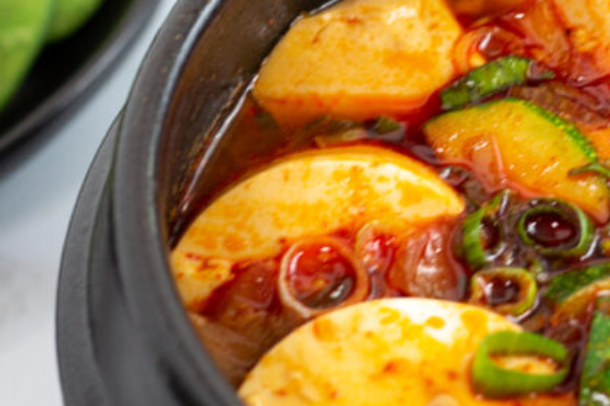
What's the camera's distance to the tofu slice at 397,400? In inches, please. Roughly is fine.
12 inches from the camera.

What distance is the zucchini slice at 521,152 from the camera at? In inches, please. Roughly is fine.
It's 14 inches away.

